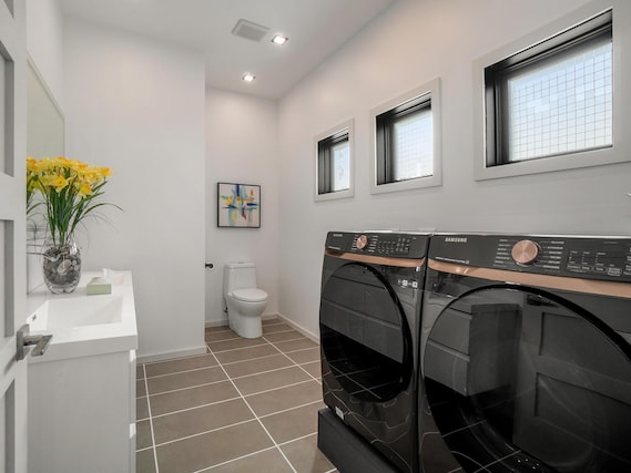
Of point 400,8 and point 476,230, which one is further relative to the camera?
point 400,8

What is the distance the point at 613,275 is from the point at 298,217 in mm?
3230

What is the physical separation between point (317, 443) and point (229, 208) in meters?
2.84

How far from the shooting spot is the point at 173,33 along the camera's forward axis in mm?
2885

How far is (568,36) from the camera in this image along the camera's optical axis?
154cm

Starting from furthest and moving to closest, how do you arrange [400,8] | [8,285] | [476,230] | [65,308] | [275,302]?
[275,302] > [400,8] > [476,230] > [65,308] > [8,285]

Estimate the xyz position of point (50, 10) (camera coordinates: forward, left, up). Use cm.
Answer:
(215, 174, 148)

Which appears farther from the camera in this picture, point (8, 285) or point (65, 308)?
point (65, 308)

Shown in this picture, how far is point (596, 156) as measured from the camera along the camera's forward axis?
55.5 inches

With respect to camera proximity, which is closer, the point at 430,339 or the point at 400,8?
the point at 430,339

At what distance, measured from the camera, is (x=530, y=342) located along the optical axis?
80 cm

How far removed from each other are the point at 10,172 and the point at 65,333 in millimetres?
583

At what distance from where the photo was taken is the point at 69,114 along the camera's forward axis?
8.64 ft

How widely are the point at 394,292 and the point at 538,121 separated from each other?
1265mm

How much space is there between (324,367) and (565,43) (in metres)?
1.93

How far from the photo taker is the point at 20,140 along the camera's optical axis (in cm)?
77

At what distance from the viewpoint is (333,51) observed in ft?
10.3

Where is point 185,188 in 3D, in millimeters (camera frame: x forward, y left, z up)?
(3098, 1220, 447)

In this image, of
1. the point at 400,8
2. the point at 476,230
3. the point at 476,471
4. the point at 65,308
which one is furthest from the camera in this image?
the point at 400,8

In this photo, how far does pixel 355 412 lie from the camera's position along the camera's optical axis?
1.43 m

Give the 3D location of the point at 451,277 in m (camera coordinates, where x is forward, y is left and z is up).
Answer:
(1.01, -0.41, -0.12)

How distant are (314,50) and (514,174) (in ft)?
7.49

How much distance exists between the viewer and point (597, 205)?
141 centimetres
